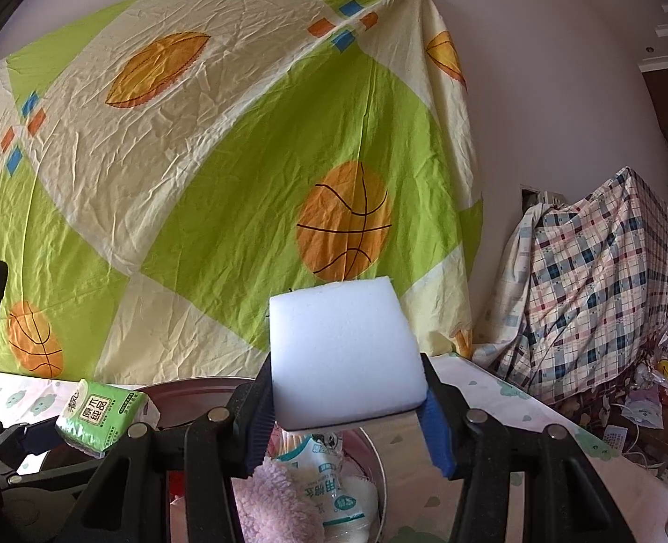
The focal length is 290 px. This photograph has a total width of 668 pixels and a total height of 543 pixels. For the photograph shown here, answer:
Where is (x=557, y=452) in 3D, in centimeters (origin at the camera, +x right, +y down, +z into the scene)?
(5.7, 4.6, 4.6)

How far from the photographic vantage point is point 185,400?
0.260 metres

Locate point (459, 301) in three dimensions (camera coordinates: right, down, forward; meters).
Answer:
(0.187, 0.044, 0.398)

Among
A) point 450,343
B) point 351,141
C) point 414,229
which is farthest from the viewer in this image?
point 450,343

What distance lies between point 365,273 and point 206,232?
0.224 metres

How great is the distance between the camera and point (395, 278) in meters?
0.416

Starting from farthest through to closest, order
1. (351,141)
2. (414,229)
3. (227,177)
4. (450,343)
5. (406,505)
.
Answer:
(450,343)
(414,229)
(351,141)
(227,177)
(406,505)

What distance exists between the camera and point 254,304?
0.379m

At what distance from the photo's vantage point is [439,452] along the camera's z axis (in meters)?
0.066

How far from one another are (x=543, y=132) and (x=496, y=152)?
216mm

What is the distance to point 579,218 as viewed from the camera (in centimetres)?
38.5

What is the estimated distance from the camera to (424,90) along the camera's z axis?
0.372m

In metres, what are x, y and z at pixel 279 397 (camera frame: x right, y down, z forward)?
(-0.018, 0.042, 0.088)

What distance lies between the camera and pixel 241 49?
301mm

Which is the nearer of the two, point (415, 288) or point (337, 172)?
point (337, 172)

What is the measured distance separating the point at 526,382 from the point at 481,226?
11.90 inches

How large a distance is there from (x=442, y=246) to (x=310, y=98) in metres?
0.282

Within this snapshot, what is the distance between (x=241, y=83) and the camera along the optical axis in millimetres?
314

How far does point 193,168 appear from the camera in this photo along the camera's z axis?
1.024 ft

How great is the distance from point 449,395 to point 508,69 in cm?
70.4

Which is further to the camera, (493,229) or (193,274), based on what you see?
(493,229)

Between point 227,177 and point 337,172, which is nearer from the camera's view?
point 227,177

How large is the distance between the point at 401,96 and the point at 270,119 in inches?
7.97
